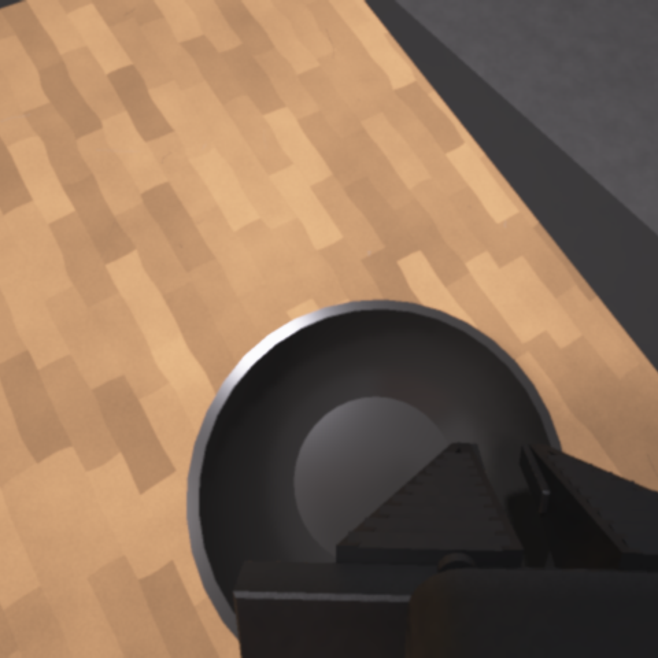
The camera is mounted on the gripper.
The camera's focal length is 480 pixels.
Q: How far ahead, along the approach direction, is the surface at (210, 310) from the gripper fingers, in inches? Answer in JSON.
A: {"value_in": 3}
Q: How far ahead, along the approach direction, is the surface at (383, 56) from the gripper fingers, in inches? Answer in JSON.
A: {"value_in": 6}
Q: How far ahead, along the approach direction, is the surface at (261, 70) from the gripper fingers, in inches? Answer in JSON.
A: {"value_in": 5}
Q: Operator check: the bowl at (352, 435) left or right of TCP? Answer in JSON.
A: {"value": "left"}
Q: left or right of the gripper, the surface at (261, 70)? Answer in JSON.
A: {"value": "left"}
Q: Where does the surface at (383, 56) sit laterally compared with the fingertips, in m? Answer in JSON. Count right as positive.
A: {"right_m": -0.03}
